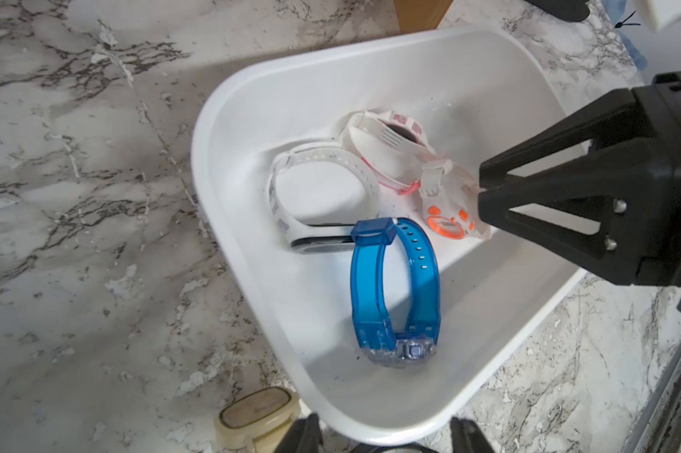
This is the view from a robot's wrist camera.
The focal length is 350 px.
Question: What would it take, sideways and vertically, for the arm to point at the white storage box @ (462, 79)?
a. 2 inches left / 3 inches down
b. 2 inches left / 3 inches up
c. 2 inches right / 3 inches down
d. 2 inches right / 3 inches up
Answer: d. 2 inches right / 3 inches up

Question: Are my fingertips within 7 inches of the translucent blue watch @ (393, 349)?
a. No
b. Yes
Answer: b. Yes

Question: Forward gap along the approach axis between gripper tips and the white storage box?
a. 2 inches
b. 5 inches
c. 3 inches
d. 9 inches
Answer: d. 9 inches

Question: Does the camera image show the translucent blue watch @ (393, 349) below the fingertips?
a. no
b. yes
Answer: a. no

